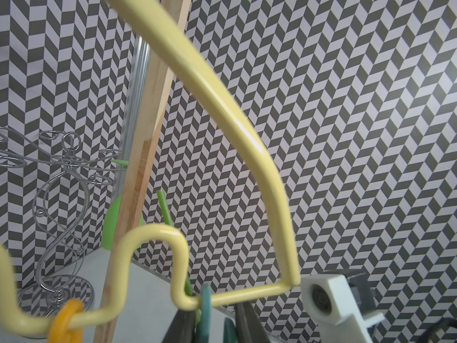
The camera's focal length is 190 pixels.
the orange clothespin near (64, 339) left-right relation to gripper: Left.
